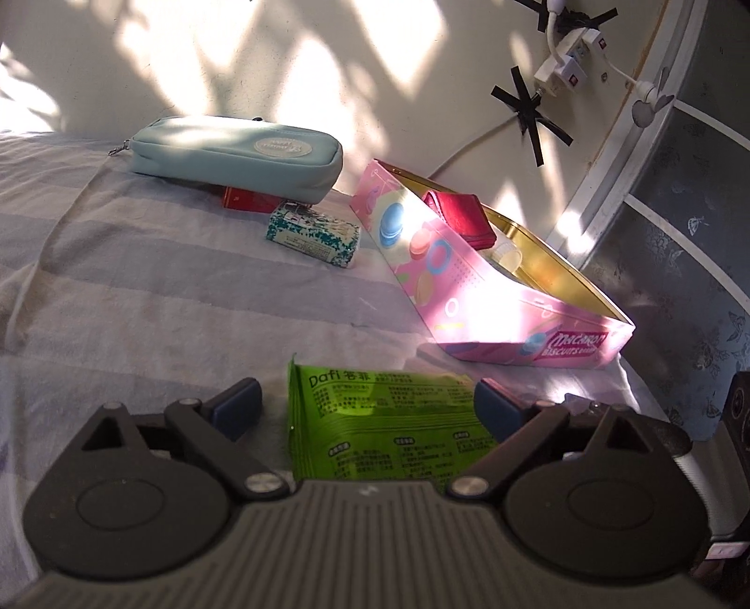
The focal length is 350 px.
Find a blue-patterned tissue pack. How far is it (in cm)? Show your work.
Position in the image: (318, 235)
Opposite edges: (270, 216), (356, 249)
Apparent size = √((356 − 270)² + (249 − 216)²) = 92 px
Actual size ≈ 7.5 cm
Depth = focal length × actual size ÷ apparent size = 350 × 7.5 ÷ 92 = 28.5 cm
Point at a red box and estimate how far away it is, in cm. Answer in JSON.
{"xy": [240, 199], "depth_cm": 30.0}
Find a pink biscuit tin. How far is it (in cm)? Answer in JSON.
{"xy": [480, 314], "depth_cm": 23.3}
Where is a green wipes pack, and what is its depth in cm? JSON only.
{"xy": [355, 424], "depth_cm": 13.1}
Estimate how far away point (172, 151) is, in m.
0.27
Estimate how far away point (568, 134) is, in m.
0.55
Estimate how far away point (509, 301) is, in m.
0.23
